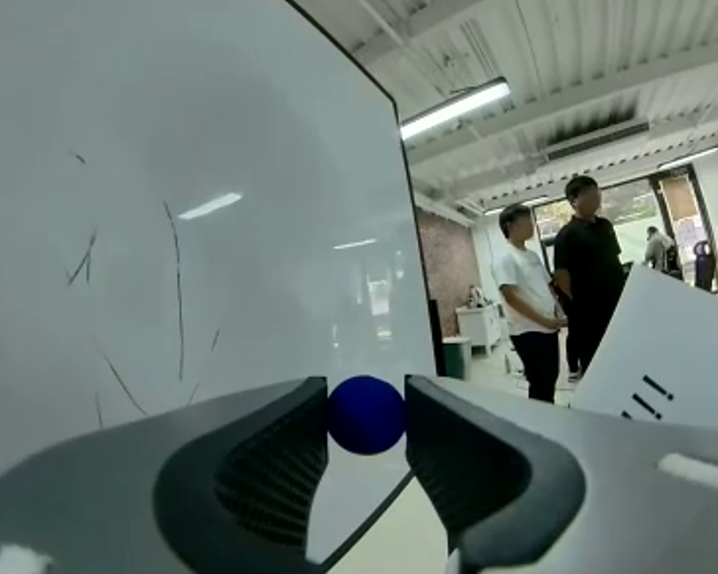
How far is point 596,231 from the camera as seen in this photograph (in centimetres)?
166.4

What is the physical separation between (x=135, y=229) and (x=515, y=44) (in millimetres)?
2715

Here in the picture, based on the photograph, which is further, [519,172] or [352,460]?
[519,172]

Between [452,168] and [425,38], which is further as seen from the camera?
[452,168]

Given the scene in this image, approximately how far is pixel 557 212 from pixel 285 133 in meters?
5.844

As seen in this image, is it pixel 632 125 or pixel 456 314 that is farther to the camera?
pixel 456 314

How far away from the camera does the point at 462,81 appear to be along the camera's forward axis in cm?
212.3

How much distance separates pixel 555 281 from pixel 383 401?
7.198ft

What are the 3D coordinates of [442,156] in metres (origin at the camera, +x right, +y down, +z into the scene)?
(1.093, -1.659, 3.502)

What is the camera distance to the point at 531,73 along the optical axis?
6.605 ft

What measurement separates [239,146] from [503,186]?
16.840 feet

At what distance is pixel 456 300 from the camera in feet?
16.295

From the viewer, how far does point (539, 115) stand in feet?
7.932

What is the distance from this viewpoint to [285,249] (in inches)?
12.85

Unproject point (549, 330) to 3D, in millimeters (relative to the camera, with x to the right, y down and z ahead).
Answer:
(1194, 308, 1716)

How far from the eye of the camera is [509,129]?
2624 mm

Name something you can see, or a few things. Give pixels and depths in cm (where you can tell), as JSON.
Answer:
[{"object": "magnet", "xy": [367, 413], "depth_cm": 10.3}, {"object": "paper", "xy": [699, 359]}]

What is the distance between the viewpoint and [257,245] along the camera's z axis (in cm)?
29.4
